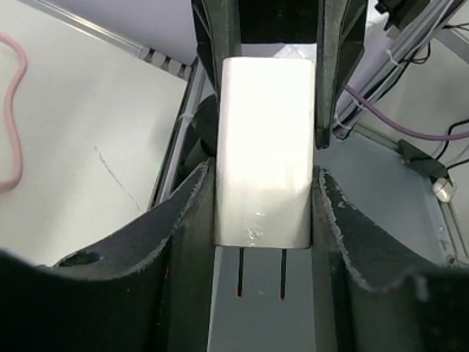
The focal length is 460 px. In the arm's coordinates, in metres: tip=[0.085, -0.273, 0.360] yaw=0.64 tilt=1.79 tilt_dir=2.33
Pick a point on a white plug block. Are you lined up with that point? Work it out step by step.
White plug block: pixel (266, 134)
Where the gripper would land if it went straight down: (268, 174)
Gap right in the image ≈ -0.005 m
Gap up in the image ≈ 0.008 m
Image right, in the arm's axes = (cos(yaw), sin(yaw)) = (cos(0.64), sin(0.64)) = (0.802, 0.597)
Image up, in the arm's axes = (-sin(yaw), cos(yaw)) = (-0.597, 0.802)
Move = gap right × image right + gap up × image up = -0.005 × (0.802, 0.597) + 0.008 × (-0.597, 0.802) = (-0.009, 0.003) m
Goal = tip + move = (0.085, -0.273) + (-0.009, 0.003) = (0.076, -0.270) m
Distance to move = √((-0.009)² + 0.003²) = 0.009 m
Lined up (within 0.02 m)? 0.009 < 0.02, so yes
